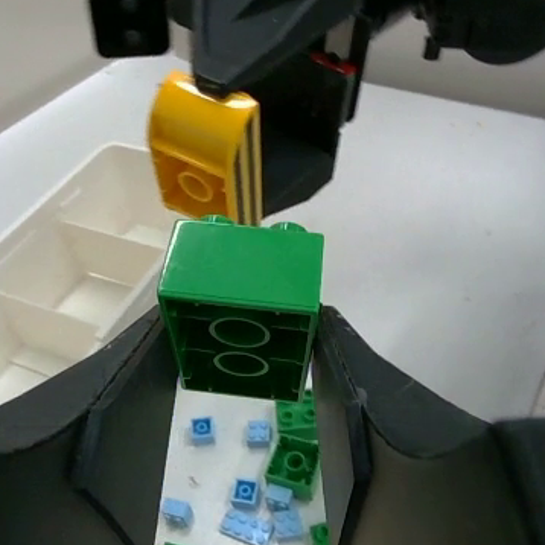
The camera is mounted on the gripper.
### If you had to point to where the white tray at column 55, row 290 is, would you point left or right of centre?
left

### If a gradient fades the image to black at its bottom edge, which of the green brick at column 238, row 283 or the green lego at column 293, row 466 would be dimmed more?
the green lego

### Suppose the picture is drawn on a screen starting at its bottom row. Which shows up first, the green lego at column 293, row 466 or the green brick at column 238, row 283?
the green lego

